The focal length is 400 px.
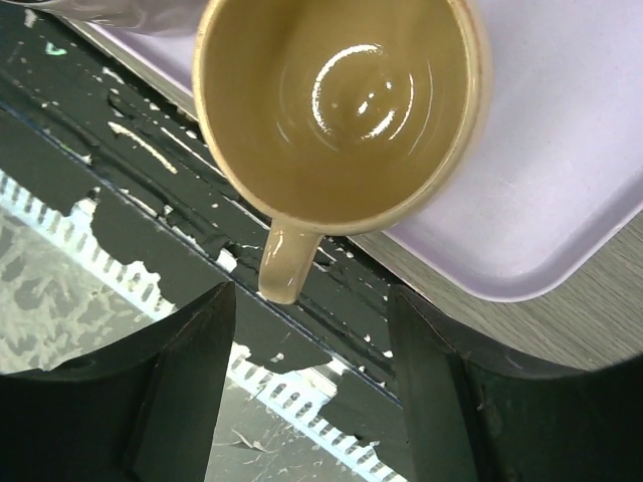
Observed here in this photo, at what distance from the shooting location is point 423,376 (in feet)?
0.33

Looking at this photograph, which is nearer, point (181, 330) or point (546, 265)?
point (181, 330)

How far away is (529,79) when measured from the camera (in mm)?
178

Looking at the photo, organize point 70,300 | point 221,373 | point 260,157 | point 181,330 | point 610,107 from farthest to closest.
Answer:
point 70,300 → point 610,107 → point 260,157 → point 221,373 → point 181,330

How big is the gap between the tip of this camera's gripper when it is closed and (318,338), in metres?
0.10

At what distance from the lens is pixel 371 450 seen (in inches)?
10.36

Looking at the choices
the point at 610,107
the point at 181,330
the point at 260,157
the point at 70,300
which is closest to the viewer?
the point at 181,330

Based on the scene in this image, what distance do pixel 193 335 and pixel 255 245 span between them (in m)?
0.14

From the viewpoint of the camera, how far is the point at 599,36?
167 mm

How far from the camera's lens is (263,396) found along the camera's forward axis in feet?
0.89

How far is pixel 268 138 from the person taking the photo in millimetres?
161

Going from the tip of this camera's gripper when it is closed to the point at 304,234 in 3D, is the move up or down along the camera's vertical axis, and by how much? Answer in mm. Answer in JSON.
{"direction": "up", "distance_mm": 22}

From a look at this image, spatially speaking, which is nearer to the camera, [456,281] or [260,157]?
[260,157]

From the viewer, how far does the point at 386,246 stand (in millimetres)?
218

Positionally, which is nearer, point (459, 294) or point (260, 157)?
point (260, 157)

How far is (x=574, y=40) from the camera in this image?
0.17 m

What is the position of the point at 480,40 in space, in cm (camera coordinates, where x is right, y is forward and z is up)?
(4.4, 10.3, 5.4)

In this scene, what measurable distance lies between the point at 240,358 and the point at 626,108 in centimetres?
25.0

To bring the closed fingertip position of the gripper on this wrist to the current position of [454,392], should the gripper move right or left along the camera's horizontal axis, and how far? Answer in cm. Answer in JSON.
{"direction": "right", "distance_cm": 3.0}

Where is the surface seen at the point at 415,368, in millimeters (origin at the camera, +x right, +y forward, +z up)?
(28, 110, -34)

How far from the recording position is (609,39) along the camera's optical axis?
0.17m

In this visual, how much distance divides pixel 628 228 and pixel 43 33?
33.0cm

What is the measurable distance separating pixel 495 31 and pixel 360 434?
0.24m

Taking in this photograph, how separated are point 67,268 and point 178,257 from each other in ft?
0.30

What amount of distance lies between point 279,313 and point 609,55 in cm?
21.0

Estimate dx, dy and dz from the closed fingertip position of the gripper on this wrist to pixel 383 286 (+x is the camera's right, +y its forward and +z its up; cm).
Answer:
(4.1, 7.8, -0.6)

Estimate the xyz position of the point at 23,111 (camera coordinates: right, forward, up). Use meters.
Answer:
(-0.183, 0.244, 0.084)
